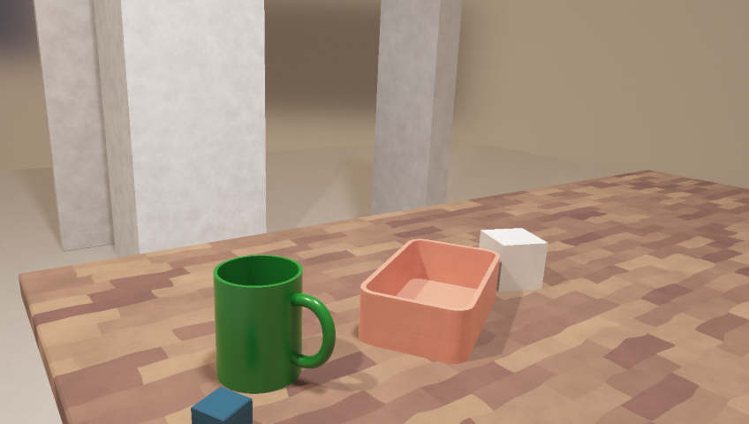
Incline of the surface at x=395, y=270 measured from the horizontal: 90 degrees
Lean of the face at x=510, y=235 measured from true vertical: 90 degrees
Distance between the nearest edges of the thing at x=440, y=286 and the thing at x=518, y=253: 0.011 m
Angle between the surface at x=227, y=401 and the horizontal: 0 degrees
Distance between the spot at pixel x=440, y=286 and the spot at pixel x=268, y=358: 0.269 m
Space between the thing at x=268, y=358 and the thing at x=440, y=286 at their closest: 0.065 m
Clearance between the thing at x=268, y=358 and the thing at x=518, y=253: 0.265 m
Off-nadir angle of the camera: 74 degrees
